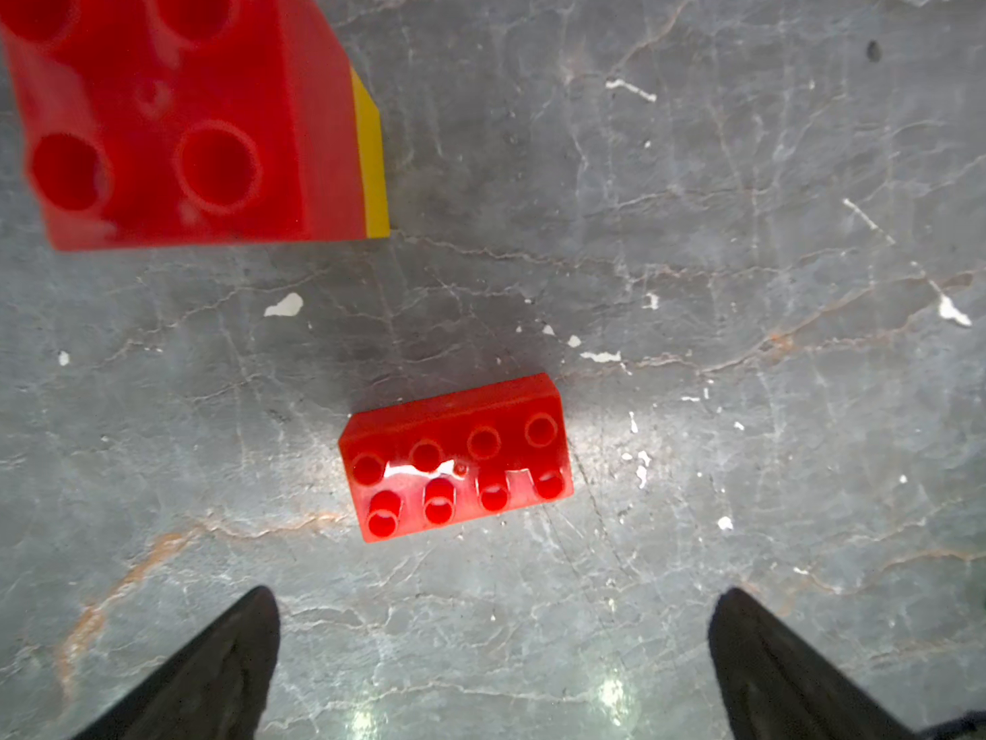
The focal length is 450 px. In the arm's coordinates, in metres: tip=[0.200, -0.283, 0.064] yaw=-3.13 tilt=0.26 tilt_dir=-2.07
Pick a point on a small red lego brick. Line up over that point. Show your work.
Small red lego brick: at (456, 456)
Going straight down, the gripper lands at: (481, 503)
Error right in the picture ~ -0.006 m
Error up in the picture ~ 0.013 m
Picture right, in the arm's axes = (cos(yaw), sin(yaw)) = (cos(-3.13), sin(-3.13)) = (-1.000, -0.012)
Picture up, in the arm's axes = (-sin(yaw), cos(yaw)) = (0.012, -1.000)
Move = error right * picture right + error up * picture up = -0.006 * (-1.000, -0.012) + 0.013 * (0.012, -1.000) = (0.006, -0.013) m
Goal = tip + move = (0.200, -0.283) + (0.006, -0.013) = (0.206, -0.296) m
Distance to move = sqrt(0.006**2 + (-0.013)**2) = 0.014 m
Lined up before moving (within 0.02 m)? 0.014 < 0.02, so yes
